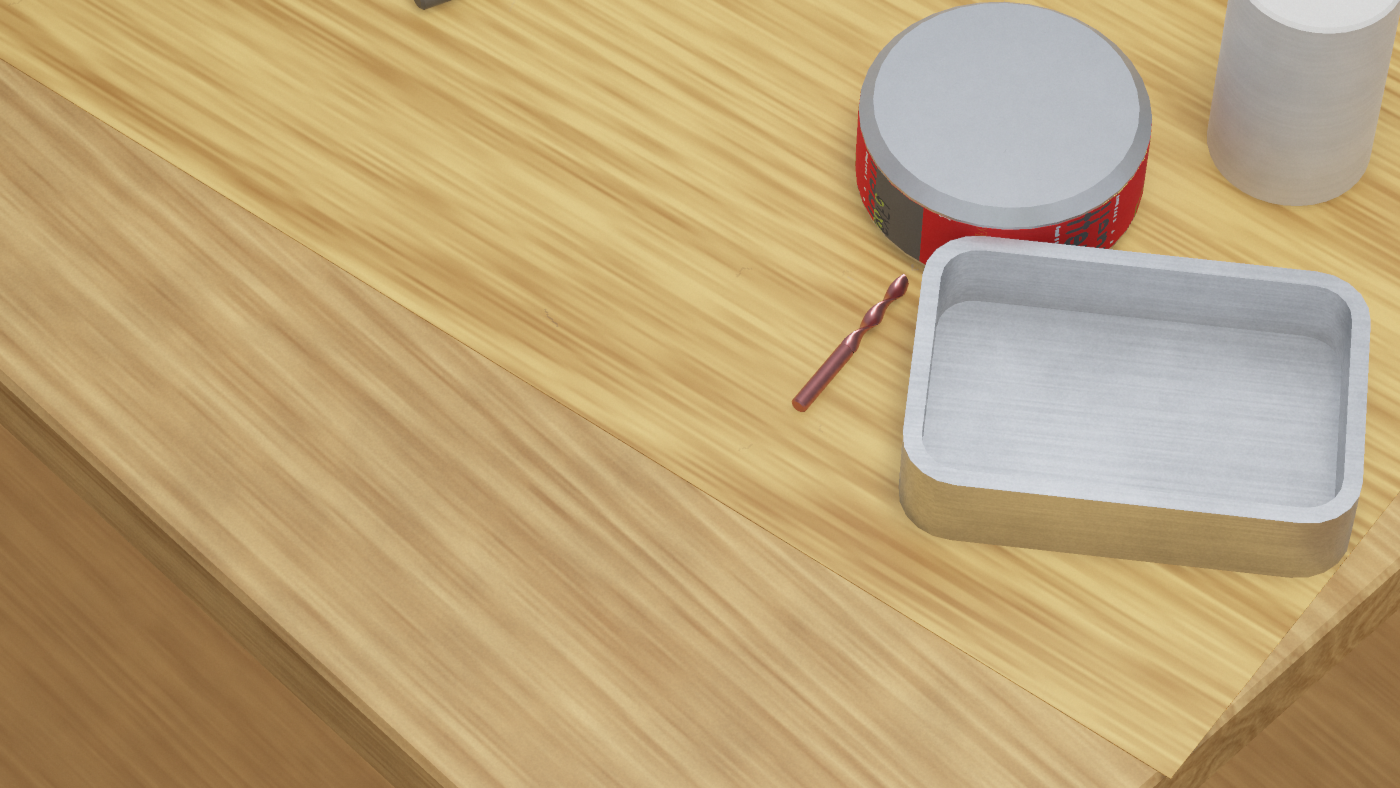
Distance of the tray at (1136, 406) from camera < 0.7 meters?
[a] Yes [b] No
b

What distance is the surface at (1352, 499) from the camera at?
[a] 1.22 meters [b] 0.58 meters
a

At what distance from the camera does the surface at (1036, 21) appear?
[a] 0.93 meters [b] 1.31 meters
b

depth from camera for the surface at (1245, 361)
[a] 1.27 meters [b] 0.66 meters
a

